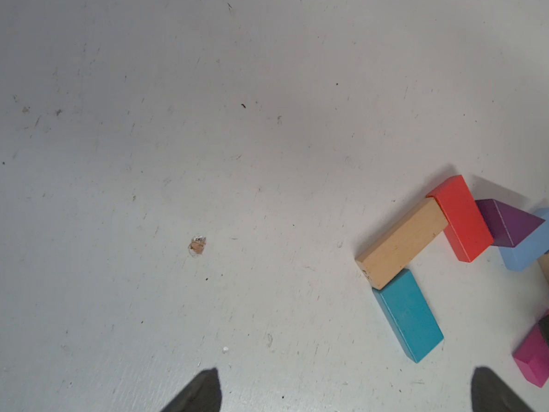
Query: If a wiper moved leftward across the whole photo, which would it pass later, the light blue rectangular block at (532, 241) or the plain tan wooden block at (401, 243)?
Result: the plain tan wooden block
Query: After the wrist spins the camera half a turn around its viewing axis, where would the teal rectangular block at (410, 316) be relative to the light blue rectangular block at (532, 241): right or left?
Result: right
